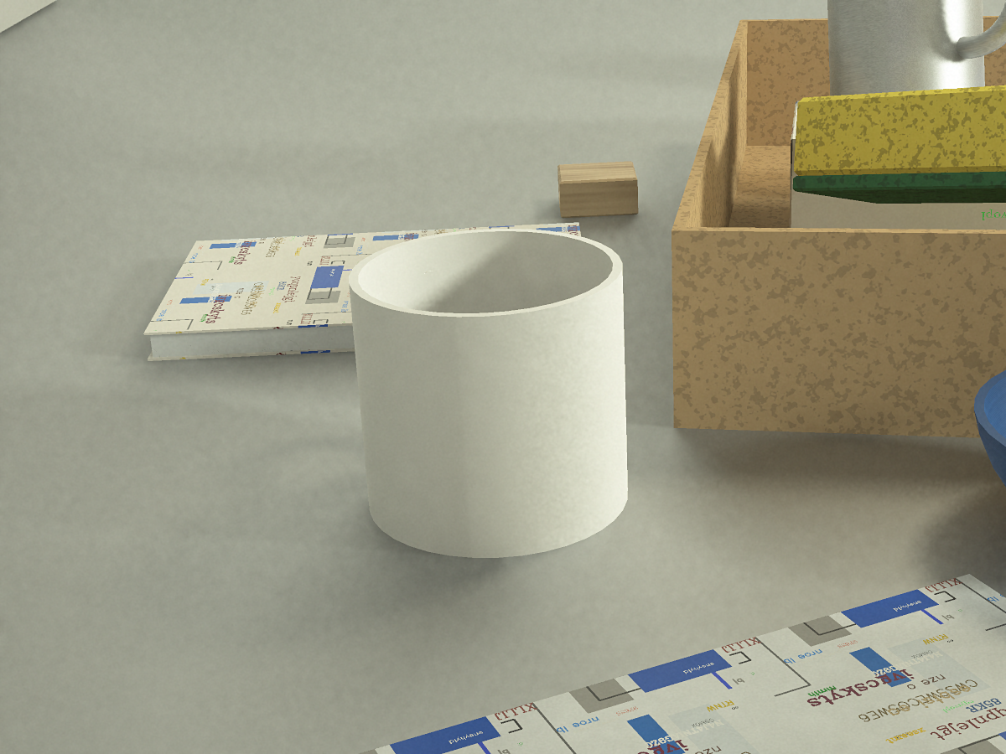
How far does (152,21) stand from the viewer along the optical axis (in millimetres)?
1476

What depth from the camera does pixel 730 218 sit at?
0.82 metres

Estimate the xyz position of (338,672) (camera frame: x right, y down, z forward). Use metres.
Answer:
(-0.046, 0.082, 0.454)

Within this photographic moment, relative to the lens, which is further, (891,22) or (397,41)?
(397,41)

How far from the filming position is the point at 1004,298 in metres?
0.55

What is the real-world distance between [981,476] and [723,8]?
2.990 ft

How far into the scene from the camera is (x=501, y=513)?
1.657ft

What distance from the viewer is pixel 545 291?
1.842ft

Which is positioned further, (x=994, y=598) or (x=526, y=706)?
(x=994, y=598)

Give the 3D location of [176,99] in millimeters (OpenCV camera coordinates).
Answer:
(-232, -198, 1163)

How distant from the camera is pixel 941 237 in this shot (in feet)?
1.80

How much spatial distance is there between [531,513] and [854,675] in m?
0.12

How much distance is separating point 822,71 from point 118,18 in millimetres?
797

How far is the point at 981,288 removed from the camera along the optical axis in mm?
554

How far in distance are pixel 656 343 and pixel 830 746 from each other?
28.6cm

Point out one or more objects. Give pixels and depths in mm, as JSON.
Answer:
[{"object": "block", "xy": [598, 189], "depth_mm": 839}]

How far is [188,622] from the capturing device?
0.48m

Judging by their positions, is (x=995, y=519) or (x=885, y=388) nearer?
(x=995, y=519)
